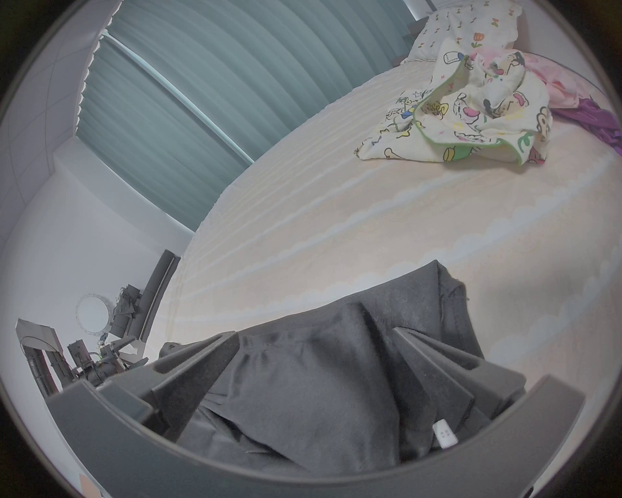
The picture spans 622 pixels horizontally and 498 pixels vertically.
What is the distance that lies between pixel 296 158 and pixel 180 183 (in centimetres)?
189.0

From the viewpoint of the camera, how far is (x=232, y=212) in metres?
0.592

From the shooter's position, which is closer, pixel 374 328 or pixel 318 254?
pixel 374 328

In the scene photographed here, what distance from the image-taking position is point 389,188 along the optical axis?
176 mm

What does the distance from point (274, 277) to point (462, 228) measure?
0.211 meters

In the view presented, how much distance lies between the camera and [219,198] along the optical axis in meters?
1.188

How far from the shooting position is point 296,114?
1.102m

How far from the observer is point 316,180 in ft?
0.983

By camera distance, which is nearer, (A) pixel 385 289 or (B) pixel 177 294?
(A) pixel 385 289

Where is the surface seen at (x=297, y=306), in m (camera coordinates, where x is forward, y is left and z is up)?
(0.167, 0.013, -0.059)

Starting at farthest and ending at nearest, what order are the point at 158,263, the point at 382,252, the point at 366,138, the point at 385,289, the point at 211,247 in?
the point at 158,263 > the point at 211,247 > the point at 366,138 > the point at 382,252 > the point at 385,289

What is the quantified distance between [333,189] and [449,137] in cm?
16.6

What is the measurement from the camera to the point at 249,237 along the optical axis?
34.9cm

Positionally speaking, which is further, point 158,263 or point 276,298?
point 158,263

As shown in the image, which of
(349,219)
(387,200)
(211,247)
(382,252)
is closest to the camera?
(382,252)

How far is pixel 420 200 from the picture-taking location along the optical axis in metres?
0.142

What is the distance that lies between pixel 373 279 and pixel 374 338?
1.96 inches

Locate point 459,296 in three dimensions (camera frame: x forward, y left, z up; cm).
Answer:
(8.2, -9.4, -2.9)

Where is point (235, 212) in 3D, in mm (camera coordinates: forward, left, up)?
(572, 273, 134)

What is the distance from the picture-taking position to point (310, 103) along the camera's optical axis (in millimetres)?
1030

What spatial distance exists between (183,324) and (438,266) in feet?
1.733

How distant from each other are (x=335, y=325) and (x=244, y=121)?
5.271 feet

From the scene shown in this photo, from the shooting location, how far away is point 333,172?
27.6 centimetres
